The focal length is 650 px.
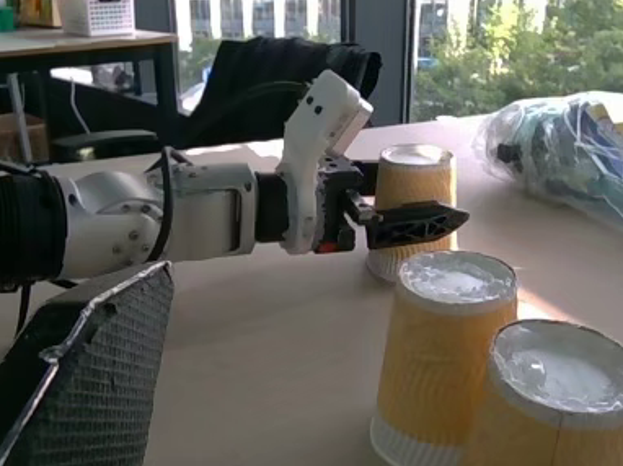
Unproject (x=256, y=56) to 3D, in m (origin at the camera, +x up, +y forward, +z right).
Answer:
(0.332, 1.209, -0.102)

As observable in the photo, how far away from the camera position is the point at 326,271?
0.476m

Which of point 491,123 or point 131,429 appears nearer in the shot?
point 131,429

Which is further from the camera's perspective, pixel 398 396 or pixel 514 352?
pixel 398 396

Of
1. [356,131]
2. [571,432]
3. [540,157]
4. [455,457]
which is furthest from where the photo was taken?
[540,157]

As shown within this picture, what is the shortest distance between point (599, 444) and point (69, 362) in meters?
0.186

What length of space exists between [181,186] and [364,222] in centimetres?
11.4

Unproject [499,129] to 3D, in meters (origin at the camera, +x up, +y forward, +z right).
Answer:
(0.099, 0.610, 0.180)

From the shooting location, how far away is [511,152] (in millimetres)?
605

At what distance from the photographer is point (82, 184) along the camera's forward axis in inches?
14.12

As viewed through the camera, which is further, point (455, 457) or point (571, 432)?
point (455, 457)

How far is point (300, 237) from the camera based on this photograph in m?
0.399

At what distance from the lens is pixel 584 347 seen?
22.9 cm

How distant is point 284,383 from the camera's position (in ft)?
1.166

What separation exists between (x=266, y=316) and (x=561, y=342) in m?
0.221

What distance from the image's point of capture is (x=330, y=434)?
32.0 centimetres

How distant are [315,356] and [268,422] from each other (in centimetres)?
5.9

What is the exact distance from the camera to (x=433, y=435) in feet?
0.932

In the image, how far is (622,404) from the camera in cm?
20.2

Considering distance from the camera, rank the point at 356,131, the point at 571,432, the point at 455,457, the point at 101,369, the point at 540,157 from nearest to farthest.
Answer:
the point at 101,369 → the point at 571,432 → the point at 455,457 → the point at 356,131 → the point at 540,157

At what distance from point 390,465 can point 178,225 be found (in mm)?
174

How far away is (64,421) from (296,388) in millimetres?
292

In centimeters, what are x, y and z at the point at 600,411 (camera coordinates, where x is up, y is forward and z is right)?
(-5.6, 20.1, 9.1)
